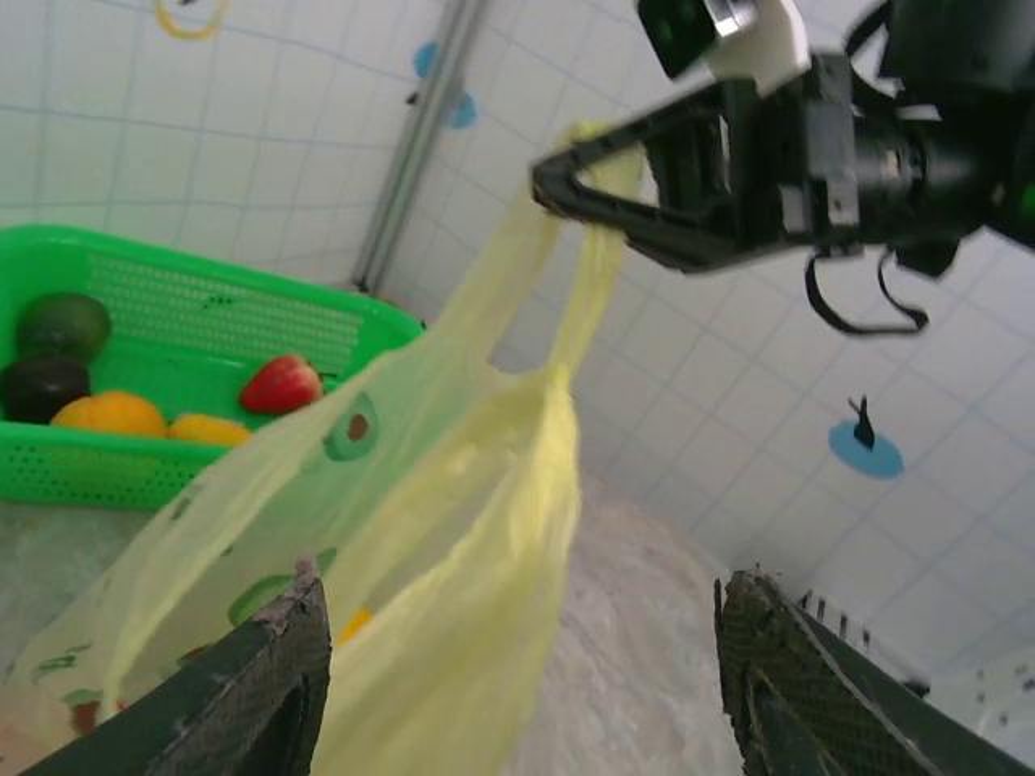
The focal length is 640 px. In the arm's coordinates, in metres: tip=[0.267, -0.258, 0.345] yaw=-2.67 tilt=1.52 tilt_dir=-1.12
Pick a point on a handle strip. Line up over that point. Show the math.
Handle strip: pixel (586, 267)
Where the gripper would land: below the picture
Gap right in the picture ≈ 0.028 m
Gap up in the picture ≈ 0.179 m
Picture right, in the arm's axes = (cos(yaw), sin(yaw)) = (cos(-2.67), sin(-2.67)) = (-0.891, -0.454)
Picture up, in the arm's axes = (-sin(yaw), cos(yaw)) = (0.454, -0.891)
Move = gap right × picture right + gap up × picture up = 0.028 × (-0.891, -0.454) + 0.179 × (0.454, -0.891) = (0.056, -0.172) m
New position = tip + move = (0.267, -0.258) + (0.056, -0.172) = (0.323, -0.430) m
Length of the move = √(0.056² + (-0.172)²) = 0.181 m
Lined up before moving (within 0.02 m)? 0.181 ≥ 0.02, so no
